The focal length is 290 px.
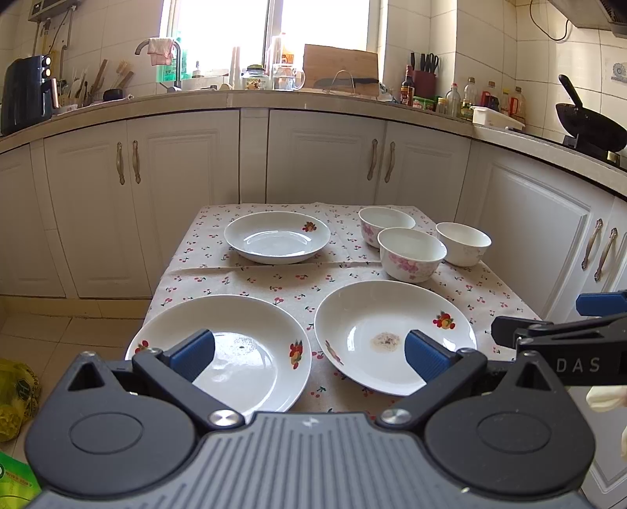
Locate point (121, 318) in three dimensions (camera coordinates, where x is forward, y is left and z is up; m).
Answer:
(1.044, 0.808, -0.238)

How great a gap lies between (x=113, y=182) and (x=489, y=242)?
105.6 centimetres

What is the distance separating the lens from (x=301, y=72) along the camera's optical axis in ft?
2.66

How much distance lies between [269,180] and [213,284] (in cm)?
57.9

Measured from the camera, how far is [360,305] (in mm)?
354

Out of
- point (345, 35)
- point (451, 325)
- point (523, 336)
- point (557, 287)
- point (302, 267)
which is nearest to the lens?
point (523, 336)

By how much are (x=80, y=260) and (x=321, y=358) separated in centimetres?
109.2

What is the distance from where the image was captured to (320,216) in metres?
0.65

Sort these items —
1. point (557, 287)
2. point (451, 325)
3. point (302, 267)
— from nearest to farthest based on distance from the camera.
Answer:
point (451, 325), point (302, 267), point (557, 287)

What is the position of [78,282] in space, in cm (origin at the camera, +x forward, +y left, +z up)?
(92.6, 96.2, -8.1)

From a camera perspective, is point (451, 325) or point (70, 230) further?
point (70, 230)

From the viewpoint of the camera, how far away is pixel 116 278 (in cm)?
95.9

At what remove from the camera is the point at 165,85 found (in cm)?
96.4

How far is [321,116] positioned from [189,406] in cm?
90.6

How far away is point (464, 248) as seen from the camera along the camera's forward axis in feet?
1.46

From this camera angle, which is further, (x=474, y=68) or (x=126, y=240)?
(x=474, y=68)

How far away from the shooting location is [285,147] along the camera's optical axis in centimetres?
85.5

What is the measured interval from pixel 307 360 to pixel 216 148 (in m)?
0.77

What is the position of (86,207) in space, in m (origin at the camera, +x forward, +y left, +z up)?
(0.796, 0.795, 0.198)

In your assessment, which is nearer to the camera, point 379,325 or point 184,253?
point 379,325

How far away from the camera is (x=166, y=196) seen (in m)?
0.86

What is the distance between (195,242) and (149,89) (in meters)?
1.07

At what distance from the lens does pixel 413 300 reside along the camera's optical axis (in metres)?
0.36
